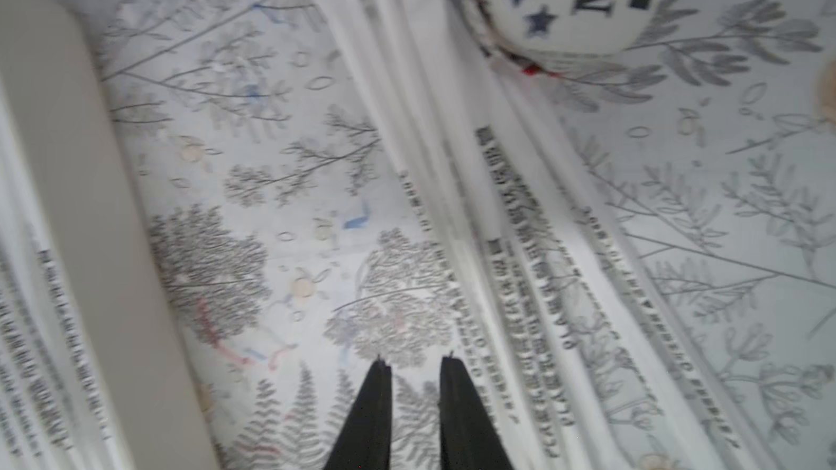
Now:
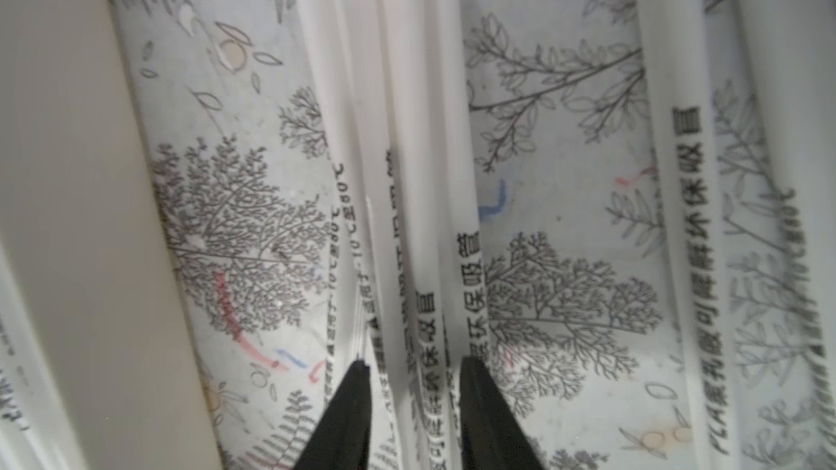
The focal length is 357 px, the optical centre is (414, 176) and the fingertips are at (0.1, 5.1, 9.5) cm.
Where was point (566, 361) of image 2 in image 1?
[435, 316]
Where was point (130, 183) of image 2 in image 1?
[133, 242]
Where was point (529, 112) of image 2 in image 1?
[369, 155]
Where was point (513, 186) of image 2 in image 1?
[372, 202]
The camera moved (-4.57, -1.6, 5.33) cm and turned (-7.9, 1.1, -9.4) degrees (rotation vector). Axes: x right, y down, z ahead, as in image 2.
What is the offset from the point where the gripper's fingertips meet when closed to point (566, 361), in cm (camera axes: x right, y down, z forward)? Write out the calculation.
Match in image 1: (435, 316)
Lens distortion: small
Corrected for the turn = (435, 316) rotated by (7.9, -1.1, 9.4) degrees = (409, 263)
Parallax in x = 409 - 566 = -157 px
Pixels from centre = 409 - 414 = -5 px
Depth = (focal length × move right - pixels from centre × move ahead) / parallax = (357 × (-4.57) - (-5) × 5.33) / (-157) = (-1631.49 - (-26.65)) / (-157) = -1604.84 / (-157) = 10.2 cm
Right of the camera ≈ 4.3 cm
Down from the camera ≈ 4.9 cm
From the fingertips = (right, down, depth) - fingertips = (4.3, 4.9, 10.2) - (0.1, 5.1, 9.5) = (4.2, -0.2, 0.7) cm
Would closing now pinch that exact spot? maybe
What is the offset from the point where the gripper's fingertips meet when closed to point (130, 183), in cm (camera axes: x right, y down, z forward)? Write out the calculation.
Match in image 1: (133, 242)
Lens distortion: small, but non-square pixels can throw off triangulation
Depth by eye ≈ 9.8 cm
Right of the camera = (x - centre x) × depth / focal length = (130 - 414) × 9.8 / 357 = -7.8 cm
Down from the camera = (y - centre y) × depth / focal length = (183 - 176) × 9.8 / 357 = 0.2 cm
From the fingertips = (right, down, depth) - fingertips = (-7.8, 0.2, 9.8) - (0.1, 5.1, 9.5) = (-7.9, -4.9, 0.3) cm
Would closing now pinch that exact spot? no
